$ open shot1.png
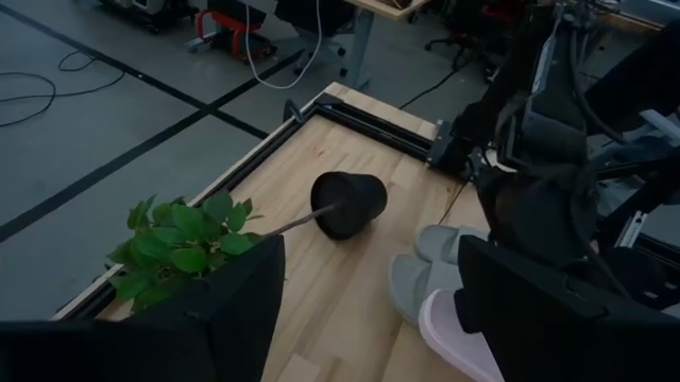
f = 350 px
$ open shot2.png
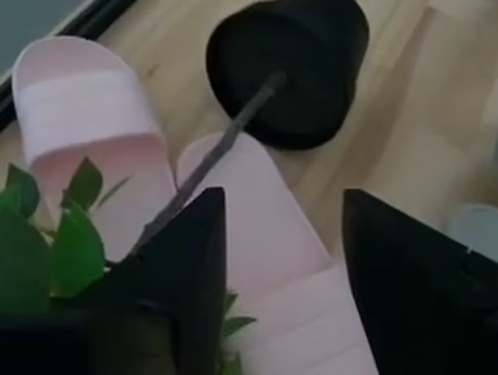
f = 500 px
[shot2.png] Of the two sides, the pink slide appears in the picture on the left.
